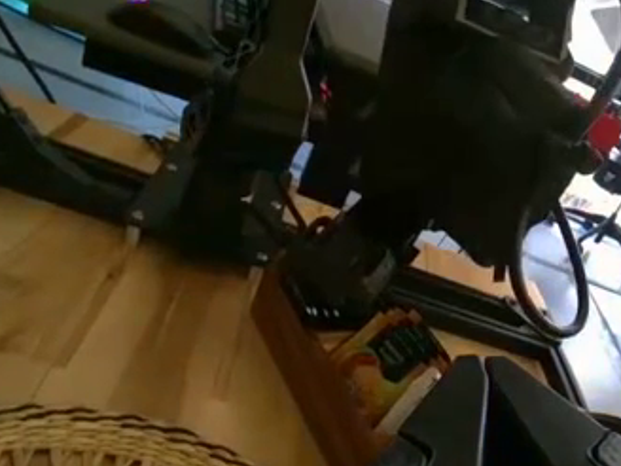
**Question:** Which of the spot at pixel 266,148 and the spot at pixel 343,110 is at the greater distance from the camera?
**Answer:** The spot at pixel 343,110.

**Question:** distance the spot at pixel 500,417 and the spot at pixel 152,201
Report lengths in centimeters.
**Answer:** 51.8 cm.

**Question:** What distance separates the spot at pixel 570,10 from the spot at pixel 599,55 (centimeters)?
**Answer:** 347.4 cm.

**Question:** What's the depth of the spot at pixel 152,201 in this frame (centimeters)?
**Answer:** 57.1 cm.

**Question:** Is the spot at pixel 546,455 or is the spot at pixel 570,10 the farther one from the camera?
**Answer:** The spot at pixel 570,10.

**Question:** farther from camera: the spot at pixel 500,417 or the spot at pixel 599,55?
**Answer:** The spot at pixel 599,55.

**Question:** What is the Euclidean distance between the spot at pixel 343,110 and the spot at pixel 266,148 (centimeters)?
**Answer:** 34.6 cm.

